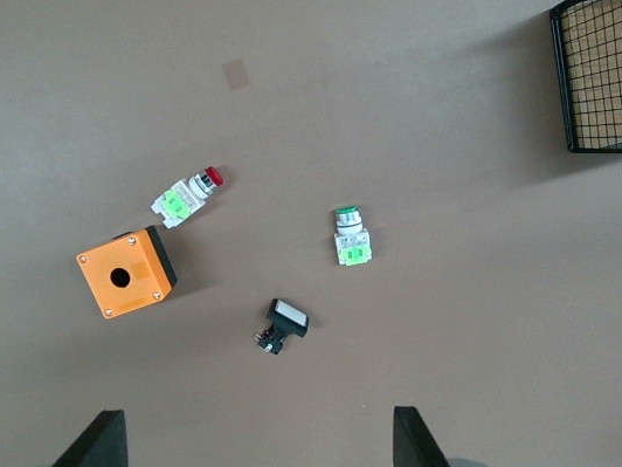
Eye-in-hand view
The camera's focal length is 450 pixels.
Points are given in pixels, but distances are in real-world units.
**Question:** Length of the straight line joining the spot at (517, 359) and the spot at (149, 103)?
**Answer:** 54.0 cm

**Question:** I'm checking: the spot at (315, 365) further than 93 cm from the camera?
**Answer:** No

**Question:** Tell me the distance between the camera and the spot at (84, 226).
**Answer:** 52.1 cm

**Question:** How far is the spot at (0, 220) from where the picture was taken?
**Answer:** 51.5 cm

